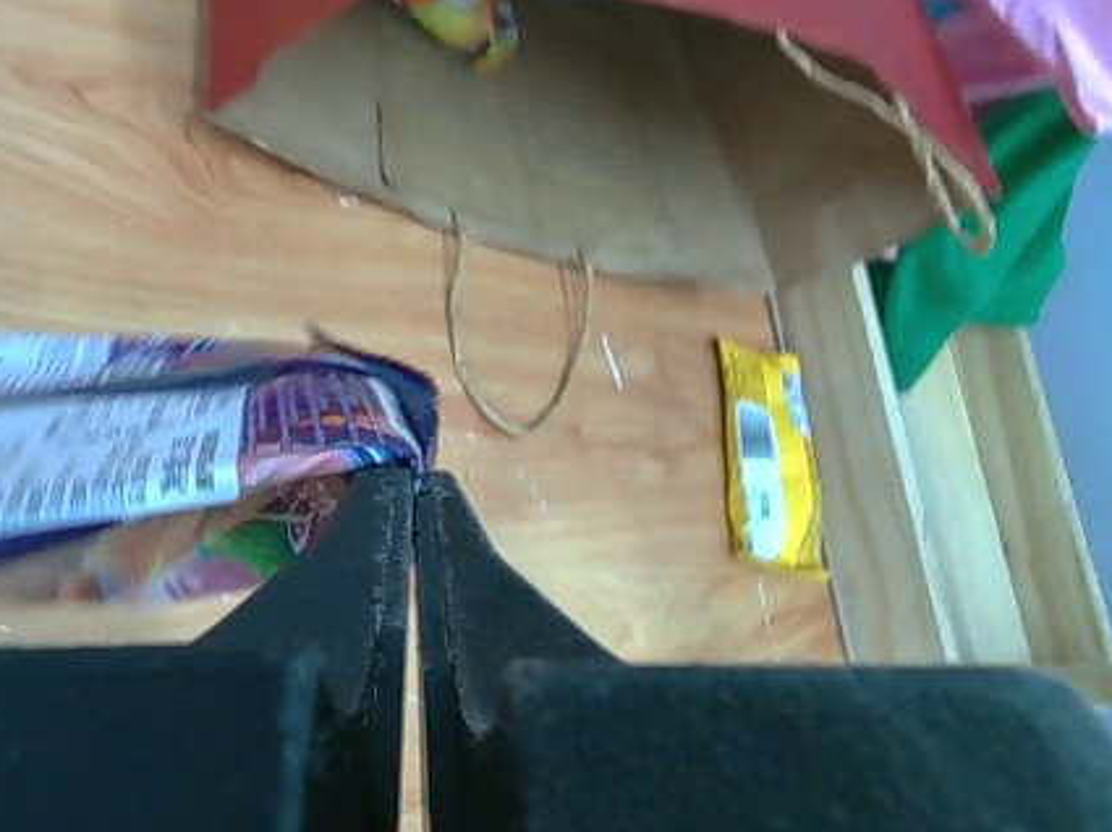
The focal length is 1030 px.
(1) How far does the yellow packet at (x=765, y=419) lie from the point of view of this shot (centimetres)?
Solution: Approx. 52.4 centimetres.
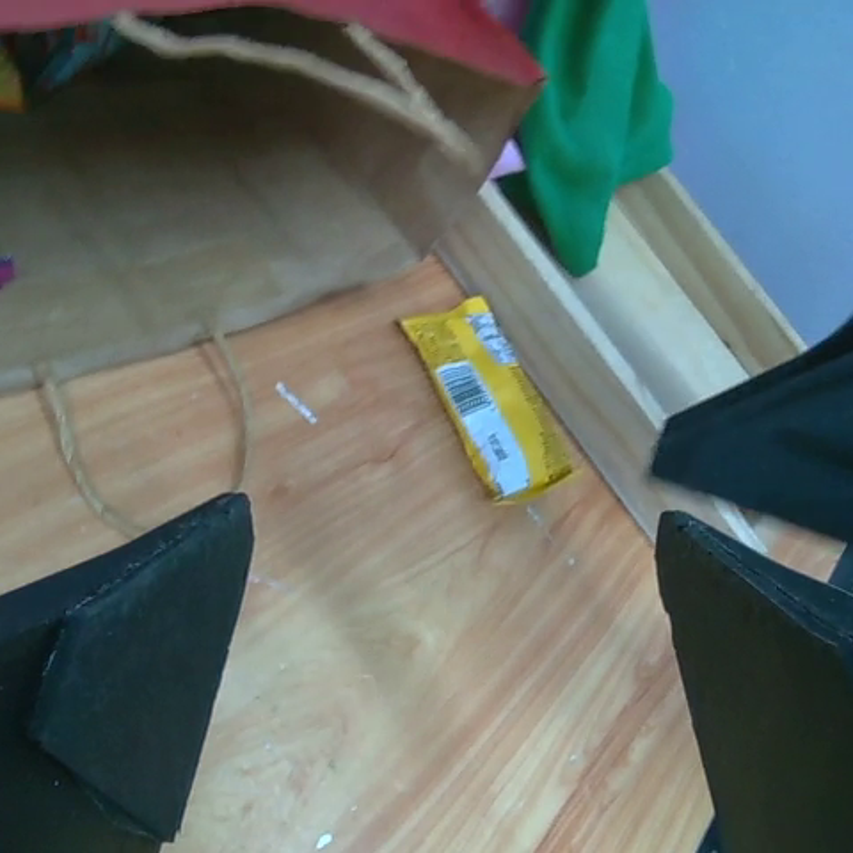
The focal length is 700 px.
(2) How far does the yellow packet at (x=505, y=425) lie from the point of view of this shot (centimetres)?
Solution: Approx. 37.4 centimetres.
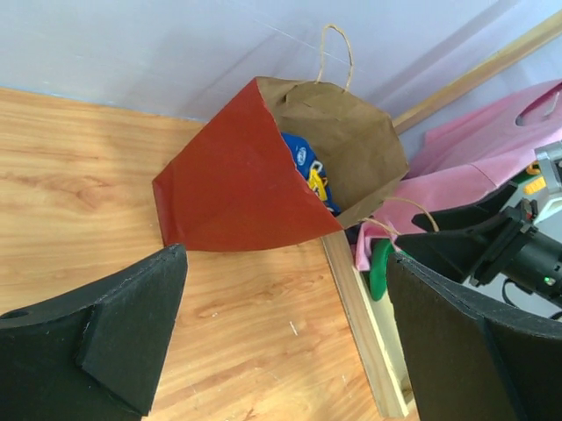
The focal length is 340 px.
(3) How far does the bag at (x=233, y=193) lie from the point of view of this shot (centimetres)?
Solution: Approx. 41.3 centimetres.
